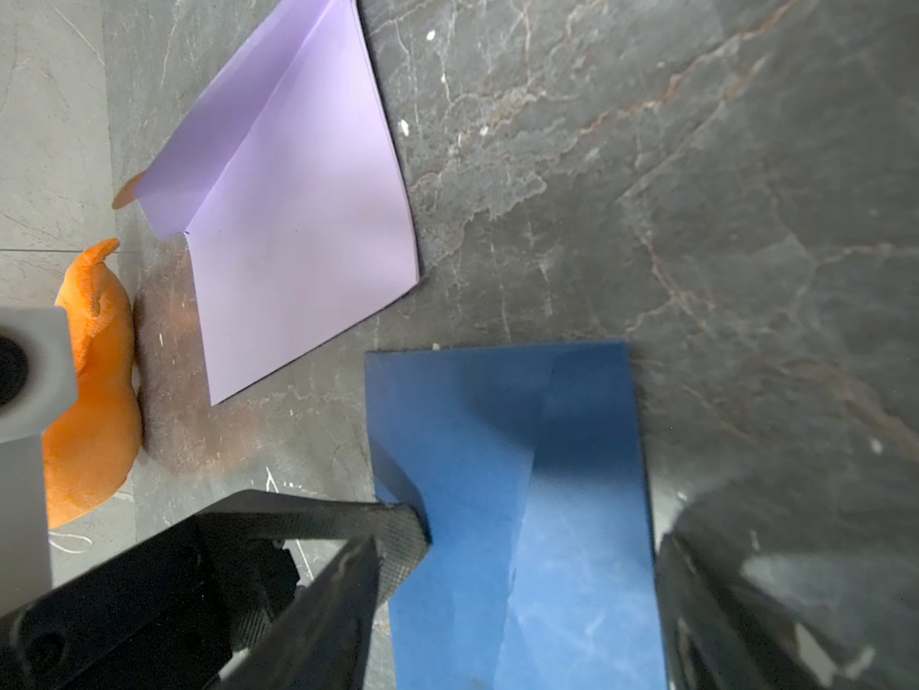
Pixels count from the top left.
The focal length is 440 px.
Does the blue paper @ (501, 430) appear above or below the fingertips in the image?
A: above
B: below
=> A
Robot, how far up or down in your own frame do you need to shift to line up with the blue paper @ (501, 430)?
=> 5 millimeters up
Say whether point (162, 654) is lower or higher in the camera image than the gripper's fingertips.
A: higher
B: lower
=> B
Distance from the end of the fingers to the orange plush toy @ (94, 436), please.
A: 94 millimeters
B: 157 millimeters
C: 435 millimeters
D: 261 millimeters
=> C
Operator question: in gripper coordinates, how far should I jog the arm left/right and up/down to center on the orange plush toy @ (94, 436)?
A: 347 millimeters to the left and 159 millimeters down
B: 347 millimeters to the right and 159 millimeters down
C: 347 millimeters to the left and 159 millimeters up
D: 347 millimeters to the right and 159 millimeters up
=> A
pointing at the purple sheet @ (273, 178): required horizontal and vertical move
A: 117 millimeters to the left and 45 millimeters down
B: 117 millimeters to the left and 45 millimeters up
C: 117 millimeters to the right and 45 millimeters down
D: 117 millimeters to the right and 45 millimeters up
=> B
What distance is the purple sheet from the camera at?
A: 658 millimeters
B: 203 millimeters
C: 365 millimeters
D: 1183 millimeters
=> B
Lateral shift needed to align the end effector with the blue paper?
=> 7 millimeters to the left
